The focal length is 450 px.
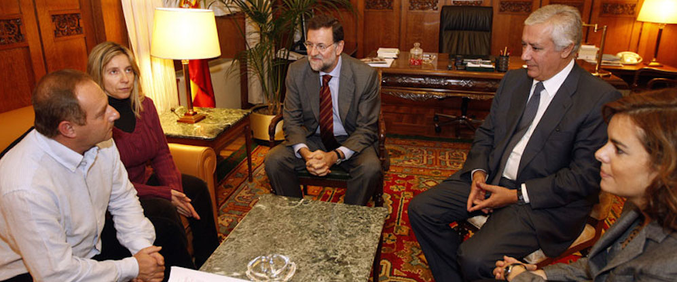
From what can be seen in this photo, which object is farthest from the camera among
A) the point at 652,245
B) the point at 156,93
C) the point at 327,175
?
the point at 156,93

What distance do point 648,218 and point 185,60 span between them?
269 cm

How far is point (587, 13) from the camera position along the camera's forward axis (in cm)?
578

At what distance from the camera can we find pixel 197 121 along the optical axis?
123 inches

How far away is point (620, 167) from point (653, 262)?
27cm

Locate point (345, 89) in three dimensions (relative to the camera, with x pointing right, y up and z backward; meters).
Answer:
(0.05, 0.31, -2.74)

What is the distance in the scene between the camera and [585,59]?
4219mm

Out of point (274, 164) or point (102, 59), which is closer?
point (102, 59)

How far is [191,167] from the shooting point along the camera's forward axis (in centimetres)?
260

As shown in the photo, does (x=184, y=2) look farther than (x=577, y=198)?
Yes

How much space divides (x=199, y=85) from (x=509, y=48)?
4231 millimetres

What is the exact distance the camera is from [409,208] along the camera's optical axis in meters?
2.25

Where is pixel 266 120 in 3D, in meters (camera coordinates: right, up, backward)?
(-0.67, 0.19, -4.16)

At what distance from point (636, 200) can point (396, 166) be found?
251 cm

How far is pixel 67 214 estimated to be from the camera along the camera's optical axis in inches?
61.2

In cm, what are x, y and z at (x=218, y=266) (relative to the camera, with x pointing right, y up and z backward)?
(-46, -48, -170)

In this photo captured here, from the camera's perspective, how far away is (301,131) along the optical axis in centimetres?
277

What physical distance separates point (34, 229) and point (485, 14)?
4341 mm

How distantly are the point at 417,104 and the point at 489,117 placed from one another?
3.14 meters

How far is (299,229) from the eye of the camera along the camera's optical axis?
194 centimetres

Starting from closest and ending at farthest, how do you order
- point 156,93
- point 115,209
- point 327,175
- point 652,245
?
point 652,245
point 115,209
point 327,175
point 156,93

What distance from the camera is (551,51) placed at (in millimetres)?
2027

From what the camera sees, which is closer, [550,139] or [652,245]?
[652,245]
